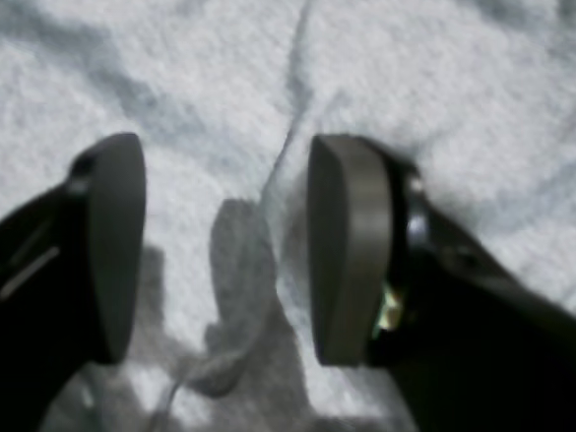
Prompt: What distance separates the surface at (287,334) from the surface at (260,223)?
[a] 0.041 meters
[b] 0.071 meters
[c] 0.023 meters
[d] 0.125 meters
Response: a

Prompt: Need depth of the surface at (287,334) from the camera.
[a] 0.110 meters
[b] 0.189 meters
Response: b

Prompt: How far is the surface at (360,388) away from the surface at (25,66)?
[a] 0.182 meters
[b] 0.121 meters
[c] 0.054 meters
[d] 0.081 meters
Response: a

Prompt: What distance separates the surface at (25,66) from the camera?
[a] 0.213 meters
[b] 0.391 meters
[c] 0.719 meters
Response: a

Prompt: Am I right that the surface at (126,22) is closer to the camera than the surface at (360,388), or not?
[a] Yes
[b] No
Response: b

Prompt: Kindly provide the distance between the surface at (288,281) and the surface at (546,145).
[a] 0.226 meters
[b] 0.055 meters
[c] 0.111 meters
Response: c

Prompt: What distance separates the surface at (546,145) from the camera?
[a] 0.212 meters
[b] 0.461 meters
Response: a

